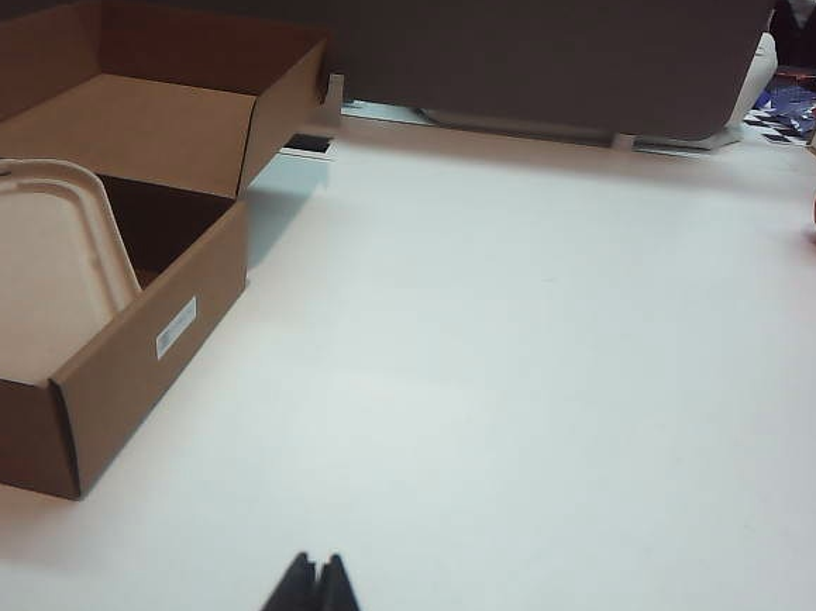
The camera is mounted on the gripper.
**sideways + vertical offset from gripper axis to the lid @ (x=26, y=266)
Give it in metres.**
0.181m left; 0.065m down

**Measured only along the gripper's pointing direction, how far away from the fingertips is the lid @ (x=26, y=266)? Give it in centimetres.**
approx. 23.8cm

